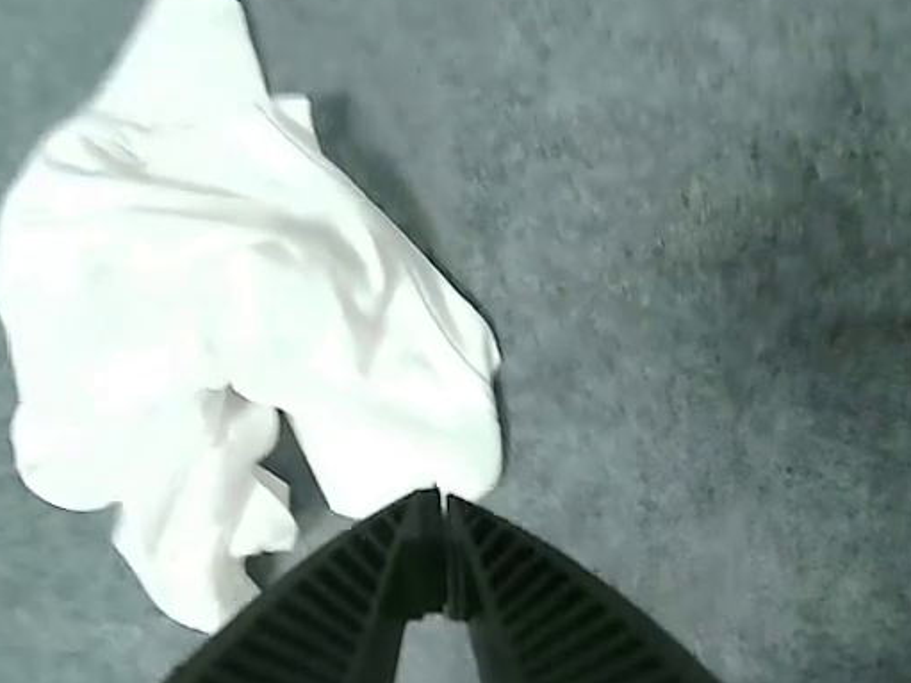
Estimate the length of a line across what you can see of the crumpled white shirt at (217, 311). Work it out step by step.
Actual size: about 14.8 cm
Edges: (16, 468), (365, 196)
Size in pixels = sqrt((365 - 16)^2 + (468 - 196)^2) = 442 px
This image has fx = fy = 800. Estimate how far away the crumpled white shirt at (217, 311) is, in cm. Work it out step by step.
Depth = focal length * actual size / size in pixels = 800 * 14.8 / 442 = 26.8 cm
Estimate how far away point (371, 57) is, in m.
0.31
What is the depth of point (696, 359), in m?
0.28
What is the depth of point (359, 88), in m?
0.31
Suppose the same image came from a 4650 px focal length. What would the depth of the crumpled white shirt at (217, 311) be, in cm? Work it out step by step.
Depth = focal length * actual size / size in pixels = 4650 * 14.8 / 442 = 155.7 cm
